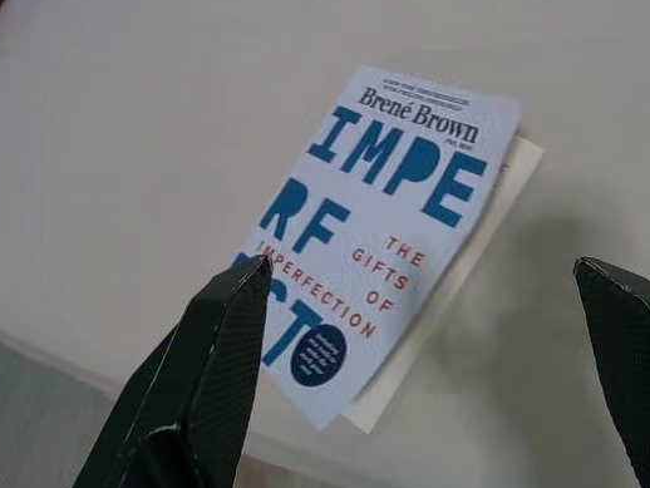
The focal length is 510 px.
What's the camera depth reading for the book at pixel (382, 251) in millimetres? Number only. 280
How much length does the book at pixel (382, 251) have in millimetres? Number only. 199
